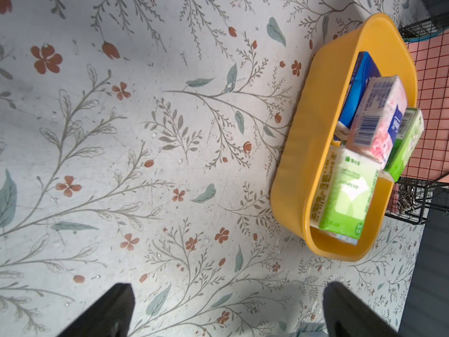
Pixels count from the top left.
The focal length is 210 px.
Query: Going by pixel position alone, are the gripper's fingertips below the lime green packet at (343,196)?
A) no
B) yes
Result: B) yes
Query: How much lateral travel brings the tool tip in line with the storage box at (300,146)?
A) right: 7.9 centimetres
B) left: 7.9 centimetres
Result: A) right: 7.9 centimetres
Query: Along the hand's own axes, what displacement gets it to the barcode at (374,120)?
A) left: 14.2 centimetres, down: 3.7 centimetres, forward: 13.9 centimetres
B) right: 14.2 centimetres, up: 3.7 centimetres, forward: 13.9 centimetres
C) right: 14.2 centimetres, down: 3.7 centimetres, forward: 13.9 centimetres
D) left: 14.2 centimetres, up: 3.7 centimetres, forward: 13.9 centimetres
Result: B) right: 14.2 centimetres, up: 3.7 centimetres, forward: 13.9 centimetres
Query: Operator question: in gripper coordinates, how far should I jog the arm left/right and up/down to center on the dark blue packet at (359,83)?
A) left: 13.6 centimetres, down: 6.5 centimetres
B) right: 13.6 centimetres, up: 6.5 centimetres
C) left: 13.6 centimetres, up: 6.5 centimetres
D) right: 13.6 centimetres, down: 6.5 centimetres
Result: B) right: 13.6 centimetres, up: 6.5 centimetres
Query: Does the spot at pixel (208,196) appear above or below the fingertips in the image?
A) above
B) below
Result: A) above
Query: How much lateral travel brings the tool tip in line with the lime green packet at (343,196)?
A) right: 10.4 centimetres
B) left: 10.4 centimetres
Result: A) right: 10.4 centimetres
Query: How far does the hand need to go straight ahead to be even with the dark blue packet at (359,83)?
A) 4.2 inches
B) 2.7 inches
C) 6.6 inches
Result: C) 6.6 inches
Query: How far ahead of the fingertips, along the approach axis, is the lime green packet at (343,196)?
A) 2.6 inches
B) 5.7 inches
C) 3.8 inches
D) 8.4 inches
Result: C) 3.8 inches
